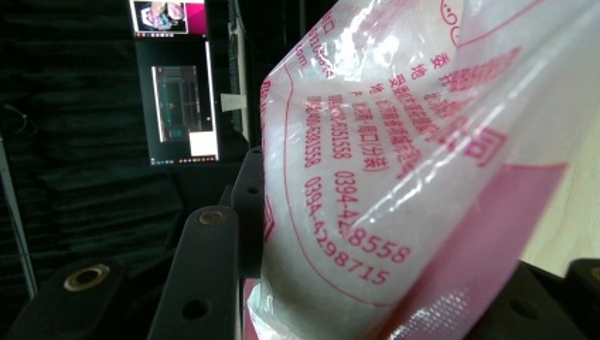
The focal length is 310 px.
Estimate the extra distance from the camera to the surface at x=171, y=128 compared with the surface at x=186, y=255.
A. 1.8 metres
B. 0.9 metres
C. 1.2 metres
A
Which is closer to the camera if you compare the surface at x=177, y=29 and the surface at x=130, y=298?
A. the surface at x=177, y=29
B. the surface at x=130, y=298
B
For this image, determine the depth of the surface at x=234, y=51.
A. 0.3 metres
B. 3.3 metres
C. 0.7 metres
D. 1.6 metres
D
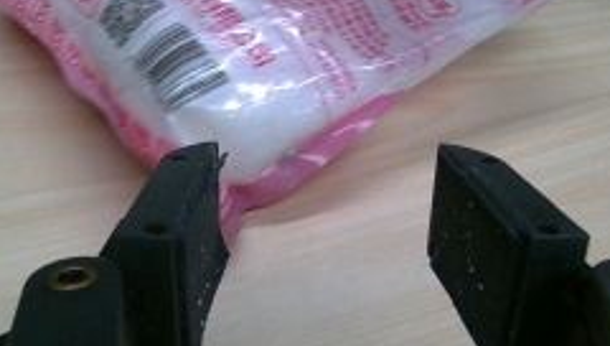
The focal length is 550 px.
Estimate the extra distance from the camera to the surface at x=77, y=72 compared with the surface at x=108, y=273. Give it in meters. Round it.
0.1 metres
Which is closer to the camera if you compare the surface at x=507, y=44 and the surface at x=364, y=90?
A. the surface at x=507, y=44
B. the surface at x=364, y=90
B
For this image, determine the depth of the surface at x=481, y=332. Give it in meters. Round it.
0.1 metres
